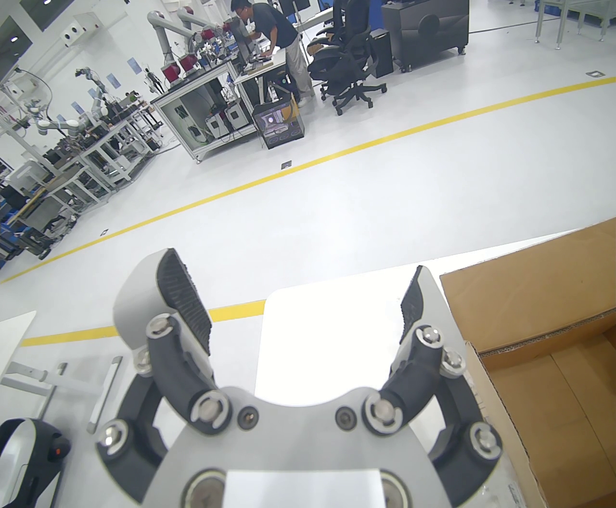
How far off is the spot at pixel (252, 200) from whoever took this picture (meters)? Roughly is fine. 2.21 meters
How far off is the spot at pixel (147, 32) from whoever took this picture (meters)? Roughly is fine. 5.16 meters
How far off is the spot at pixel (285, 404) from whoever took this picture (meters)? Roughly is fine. 0.50 meters
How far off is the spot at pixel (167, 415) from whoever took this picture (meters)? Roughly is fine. 1.24 meters
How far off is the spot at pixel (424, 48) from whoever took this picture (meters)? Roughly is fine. 2.63 meters
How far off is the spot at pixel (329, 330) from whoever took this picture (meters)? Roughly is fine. 0.57 meters
